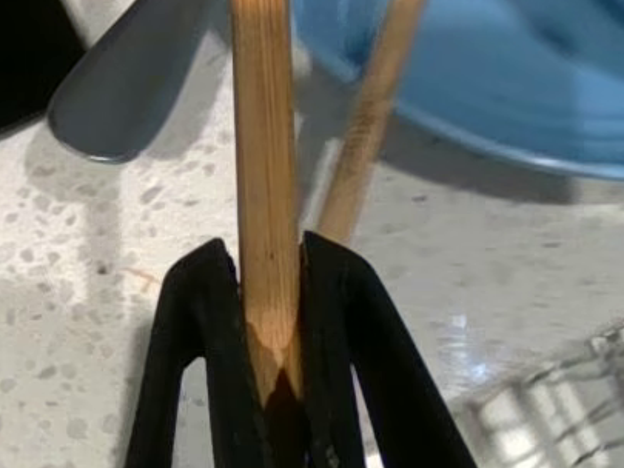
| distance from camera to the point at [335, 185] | 22.1 centimeters |
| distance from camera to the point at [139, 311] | 22.3 centimeters |
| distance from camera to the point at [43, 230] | 22.5 centimeters |
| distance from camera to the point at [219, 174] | 22.9 centimeters |
